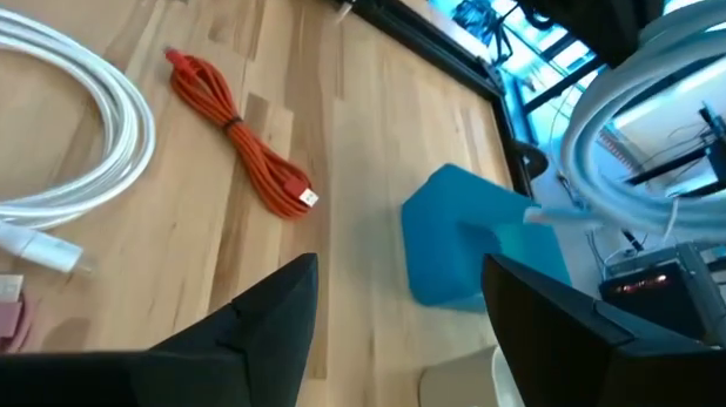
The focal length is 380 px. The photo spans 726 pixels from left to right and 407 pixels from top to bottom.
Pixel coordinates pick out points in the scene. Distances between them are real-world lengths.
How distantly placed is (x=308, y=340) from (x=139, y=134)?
0.214 metres

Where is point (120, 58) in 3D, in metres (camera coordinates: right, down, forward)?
(-0.174, -0.104, 0.273)

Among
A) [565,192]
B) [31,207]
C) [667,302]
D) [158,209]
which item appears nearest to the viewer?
[31,207]

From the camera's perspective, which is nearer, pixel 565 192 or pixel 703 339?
pixel 703 339

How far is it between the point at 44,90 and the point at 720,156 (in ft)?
11.667

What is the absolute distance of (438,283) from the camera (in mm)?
314

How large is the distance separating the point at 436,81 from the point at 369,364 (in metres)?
0.419

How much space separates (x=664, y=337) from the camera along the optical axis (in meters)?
0.060

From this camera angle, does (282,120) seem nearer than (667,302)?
Yes

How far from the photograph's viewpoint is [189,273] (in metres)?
0.239

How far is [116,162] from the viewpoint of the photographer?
0.744 ft

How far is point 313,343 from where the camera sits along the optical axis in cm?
26.8

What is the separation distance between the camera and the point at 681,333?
212.7 cm

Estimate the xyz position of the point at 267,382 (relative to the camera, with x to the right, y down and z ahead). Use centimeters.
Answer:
(-1.7, 3.2, 6.8)

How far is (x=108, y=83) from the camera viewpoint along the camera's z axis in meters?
0.246

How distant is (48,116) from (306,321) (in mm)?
235

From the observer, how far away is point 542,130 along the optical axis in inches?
124.38

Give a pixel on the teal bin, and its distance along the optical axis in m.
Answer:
[469,236], 0.436 m
